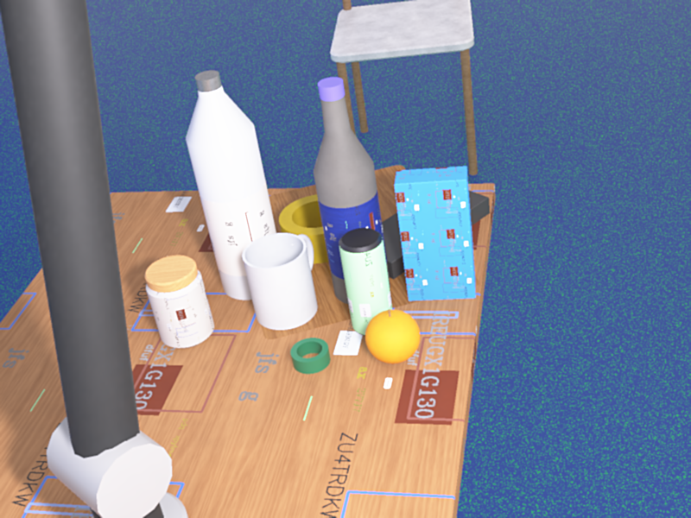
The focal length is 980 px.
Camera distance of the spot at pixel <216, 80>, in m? 1.20
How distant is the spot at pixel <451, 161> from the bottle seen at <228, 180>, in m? 2.12
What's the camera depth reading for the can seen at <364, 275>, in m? 1.18
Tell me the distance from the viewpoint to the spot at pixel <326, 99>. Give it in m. 1.16
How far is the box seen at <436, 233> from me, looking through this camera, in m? 1.22
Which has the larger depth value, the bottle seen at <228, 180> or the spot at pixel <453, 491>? bottle seen at <228, 180>
